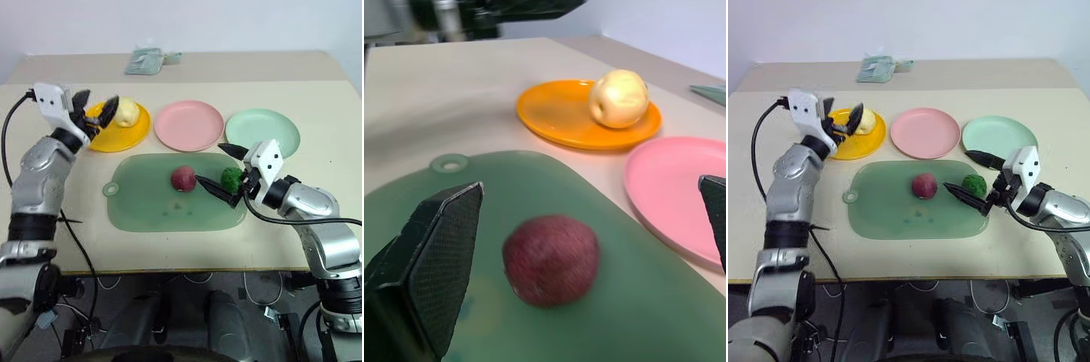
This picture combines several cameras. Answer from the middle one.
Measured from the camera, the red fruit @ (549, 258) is 7 in away.
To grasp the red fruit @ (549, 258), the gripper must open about 2 in.
